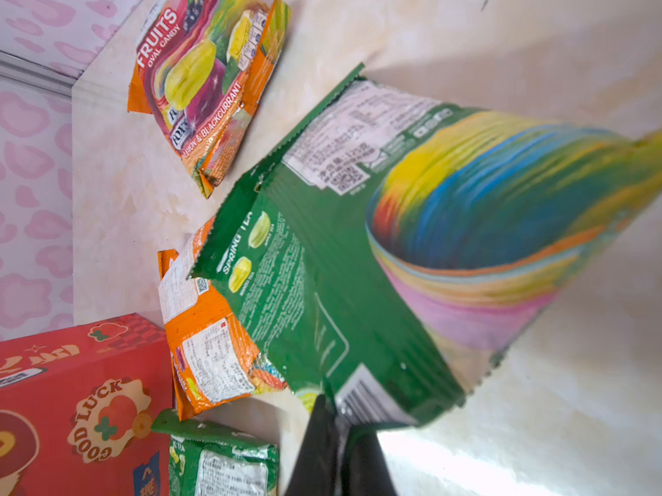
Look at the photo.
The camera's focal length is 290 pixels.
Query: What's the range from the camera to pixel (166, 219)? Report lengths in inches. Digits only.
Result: 12.1
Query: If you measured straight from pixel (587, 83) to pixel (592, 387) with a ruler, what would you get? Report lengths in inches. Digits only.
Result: 4.0
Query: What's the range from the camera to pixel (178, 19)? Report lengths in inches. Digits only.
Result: 8.4
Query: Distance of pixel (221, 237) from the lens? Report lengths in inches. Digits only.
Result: 6.2
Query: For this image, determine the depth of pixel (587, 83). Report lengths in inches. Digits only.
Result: 4.1
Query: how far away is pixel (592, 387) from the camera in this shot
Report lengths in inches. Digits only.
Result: 4.1
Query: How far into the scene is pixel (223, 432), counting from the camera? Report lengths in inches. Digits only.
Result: 8.5
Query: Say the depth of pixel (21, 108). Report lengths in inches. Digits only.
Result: 21.3
